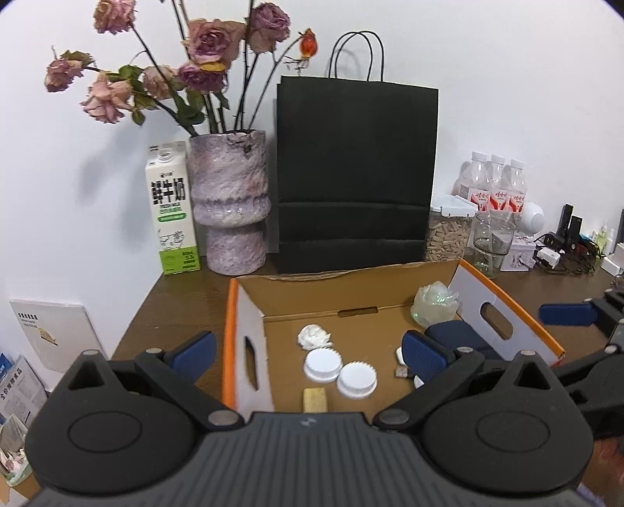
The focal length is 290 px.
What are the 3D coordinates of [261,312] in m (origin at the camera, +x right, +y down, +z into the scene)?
(-0.064, 0.068, 0.380)

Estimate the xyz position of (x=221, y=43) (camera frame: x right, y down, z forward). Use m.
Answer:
(-0.102, -0.252, 0.257)

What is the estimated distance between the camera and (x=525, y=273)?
506mm

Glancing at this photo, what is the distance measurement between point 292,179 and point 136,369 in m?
0.393

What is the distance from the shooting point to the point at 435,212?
472 millimetres

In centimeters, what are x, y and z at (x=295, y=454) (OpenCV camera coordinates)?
(-0.3, 3.8, 4.8)

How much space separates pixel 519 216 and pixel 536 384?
26.25 inches

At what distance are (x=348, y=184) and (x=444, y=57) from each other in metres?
0.363

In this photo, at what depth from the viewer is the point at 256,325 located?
33.8 cm

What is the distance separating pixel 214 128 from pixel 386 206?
0.298 meters

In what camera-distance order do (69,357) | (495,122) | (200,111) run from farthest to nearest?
(69,357), (495,122), (200,111)

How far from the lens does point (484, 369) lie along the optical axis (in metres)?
0.083

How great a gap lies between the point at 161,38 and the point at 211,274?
485 millimetres

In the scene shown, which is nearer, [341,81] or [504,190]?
[341,81]

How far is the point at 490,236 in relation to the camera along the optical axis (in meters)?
0.501

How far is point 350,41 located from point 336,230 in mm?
366

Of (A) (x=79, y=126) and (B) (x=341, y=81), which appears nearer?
(B) (x=341, y=81)

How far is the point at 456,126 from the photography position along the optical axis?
0.511 meters

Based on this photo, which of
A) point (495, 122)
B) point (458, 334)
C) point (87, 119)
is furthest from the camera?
point (495, 122)

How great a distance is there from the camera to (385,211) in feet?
1.538

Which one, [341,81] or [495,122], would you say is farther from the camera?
[495,122]

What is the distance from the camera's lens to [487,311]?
337 millimetres

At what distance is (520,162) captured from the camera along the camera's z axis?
1.682 ft
